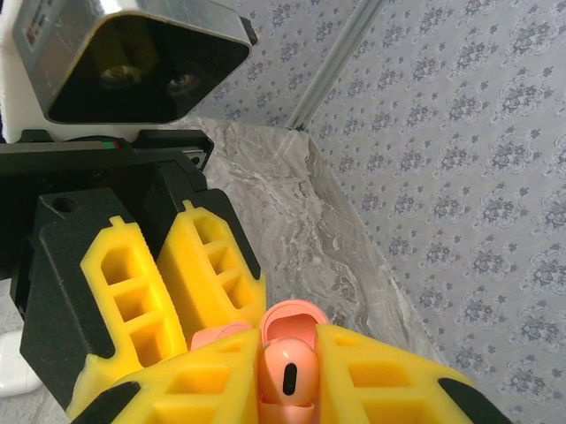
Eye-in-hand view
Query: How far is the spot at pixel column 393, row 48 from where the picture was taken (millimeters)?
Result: 703 millimeters.
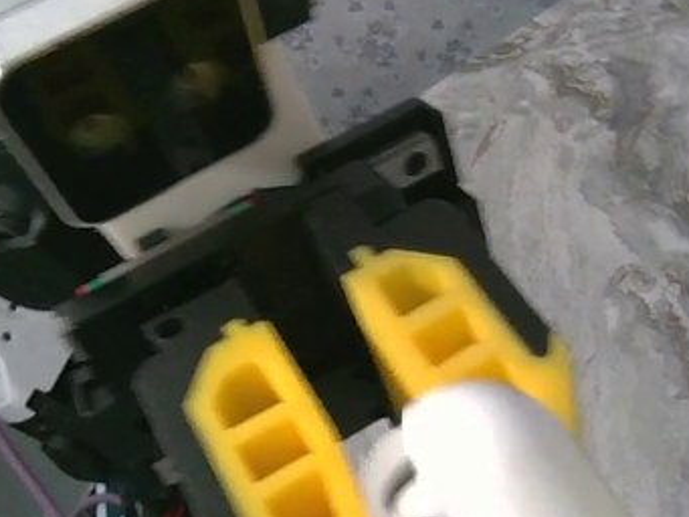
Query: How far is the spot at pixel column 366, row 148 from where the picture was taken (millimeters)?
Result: 175 millimeters.
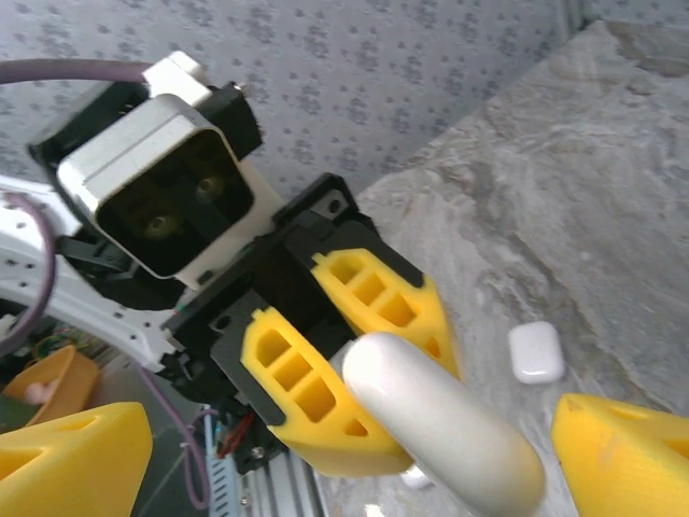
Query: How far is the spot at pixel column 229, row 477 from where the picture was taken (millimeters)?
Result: 492 millimeters.
